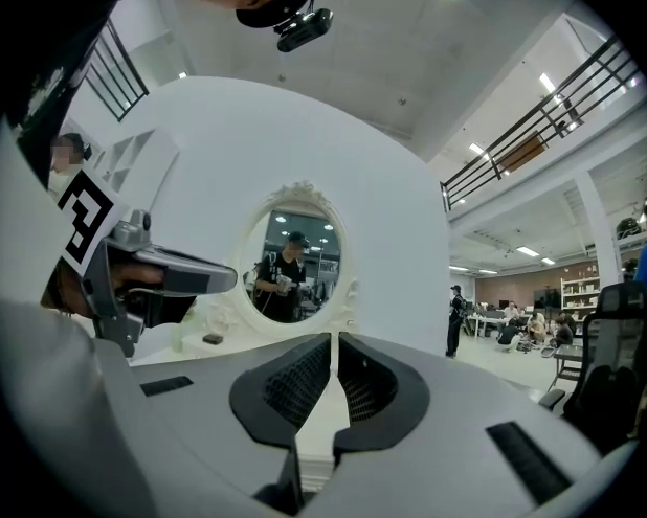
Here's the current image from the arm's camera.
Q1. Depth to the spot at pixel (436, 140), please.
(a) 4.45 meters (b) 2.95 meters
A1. (b) 2.95 meters

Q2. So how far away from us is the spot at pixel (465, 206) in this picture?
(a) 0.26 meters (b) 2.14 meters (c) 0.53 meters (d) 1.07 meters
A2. (b) 2.14 meters

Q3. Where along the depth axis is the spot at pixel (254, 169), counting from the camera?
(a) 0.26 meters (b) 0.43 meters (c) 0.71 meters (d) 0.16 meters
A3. (c) 0.71 meters

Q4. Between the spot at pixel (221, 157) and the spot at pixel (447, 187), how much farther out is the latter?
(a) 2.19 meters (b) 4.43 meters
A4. (a) 2.19 meters

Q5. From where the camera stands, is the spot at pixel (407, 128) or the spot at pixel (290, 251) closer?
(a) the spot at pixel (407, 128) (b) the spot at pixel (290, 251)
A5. (b) the spot at pixel (290, 251)

